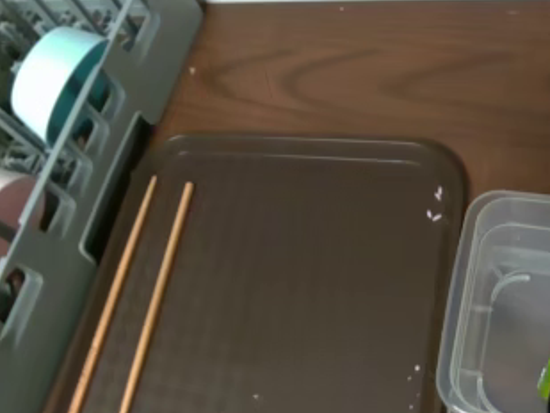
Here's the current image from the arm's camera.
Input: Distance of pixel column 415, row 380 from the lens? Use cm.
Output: 40.9
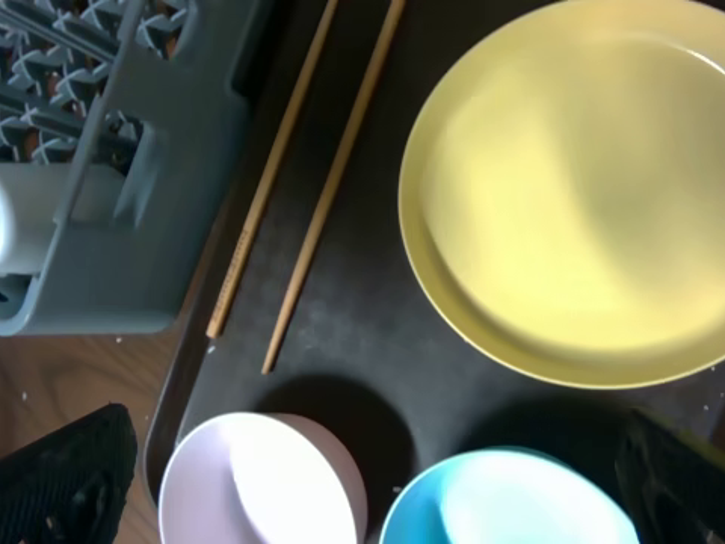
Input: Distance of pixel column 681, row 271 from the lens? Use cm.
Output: 22.6
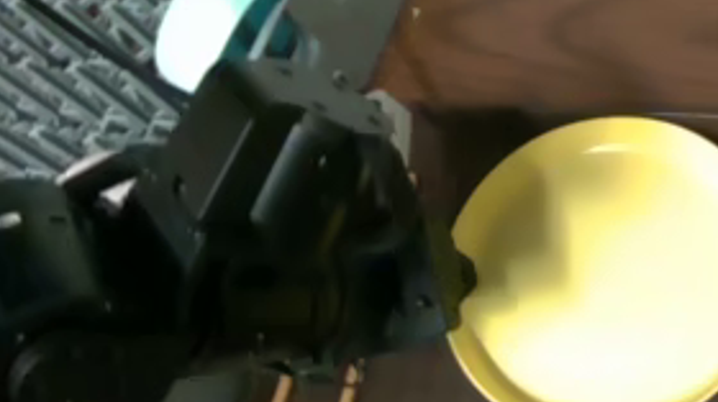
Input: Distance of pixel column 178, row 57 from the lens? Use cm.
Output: 53.3
